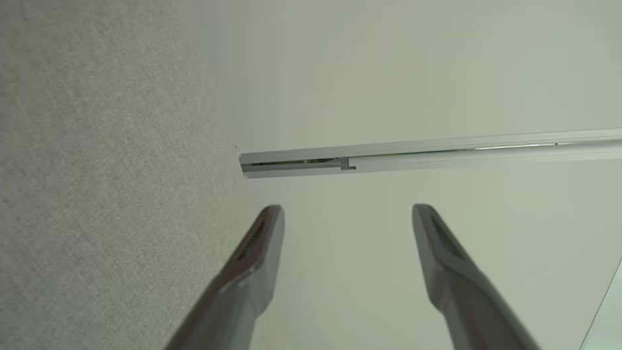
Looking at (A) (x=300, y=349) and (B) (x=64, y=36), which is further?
(A) (x=300, y=349)

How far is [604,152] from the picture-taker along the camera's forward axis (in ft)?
2.171

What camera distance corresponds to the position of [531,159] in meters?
0.699

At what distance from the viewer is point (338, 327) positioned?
3.426ft

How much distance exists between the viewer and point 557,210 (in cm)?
75.8

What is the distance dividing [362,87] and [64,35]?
562mm

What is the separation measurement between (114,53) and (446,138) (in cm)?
65.4

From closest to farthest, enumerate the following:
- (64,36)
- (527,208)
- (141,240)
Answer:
(64,36)
(141,240)
(527,208)

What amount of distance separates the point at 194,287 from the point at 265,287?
20.8 cm

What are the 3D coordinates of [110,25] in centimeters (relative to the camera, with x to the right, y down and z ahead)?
(-11.9, -9.0, 21.3)

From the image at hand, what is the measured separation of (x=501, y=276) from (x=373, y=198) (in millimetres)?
473

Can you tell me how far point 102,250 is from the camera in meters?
0.184

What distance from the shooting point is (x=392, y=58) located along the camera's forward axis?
2.112 ft

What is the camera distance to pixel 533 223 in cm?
78.3

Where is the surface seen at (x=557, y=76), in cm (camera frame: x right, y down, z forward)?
(51.3, -20.8, 61.7)

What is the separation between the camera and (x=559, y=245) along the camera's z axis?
31.70 inches

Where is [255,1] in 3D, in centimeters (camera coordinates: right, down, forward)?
(-9.9, -31.7, 62.5)

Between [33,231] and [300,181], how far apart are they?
659 mm

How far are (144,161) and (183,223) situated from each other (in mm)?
59

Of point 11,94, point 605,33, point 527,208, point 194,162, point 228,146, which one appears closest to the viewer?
point 11,94

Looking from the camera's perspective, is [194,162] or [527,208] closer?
[194,162]

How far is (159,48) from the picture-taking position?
265 millimetres
